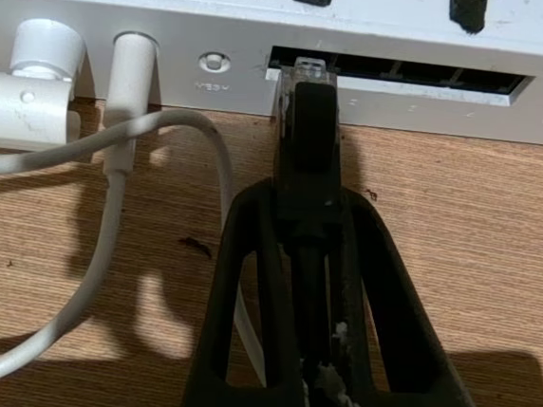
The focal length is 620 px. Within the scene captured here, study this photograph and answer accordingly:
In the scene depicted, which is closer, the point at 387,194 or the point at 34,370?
the point at 34,370

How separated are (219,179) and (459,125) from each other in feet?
0.18

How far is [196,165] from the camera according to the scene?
0.13 m

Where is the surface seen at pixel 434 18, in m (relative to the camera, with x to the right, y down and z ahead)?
(0.030, -0.034, 0.115)

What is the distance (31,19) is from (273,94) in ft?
0.16

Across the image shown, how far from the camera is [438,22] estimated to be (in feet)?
0.38

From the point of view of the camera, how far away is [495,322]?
0.13 m

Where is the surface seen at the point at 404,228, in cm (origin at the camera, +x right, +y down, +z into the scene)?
(2.9, 0.5, 13.6)

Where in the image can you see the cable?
(308,127)

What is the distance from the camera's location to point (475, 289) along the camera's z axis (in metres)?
0.13

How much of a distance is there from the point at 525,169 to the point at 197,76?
0.08 metres

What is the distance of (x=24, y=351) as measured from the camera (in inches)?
4.17

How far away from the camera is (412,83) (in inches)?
5.10

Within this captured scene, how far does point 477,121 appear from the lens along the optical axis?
0.14 metres

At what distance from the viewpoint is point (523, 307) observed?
13.2 centimetres
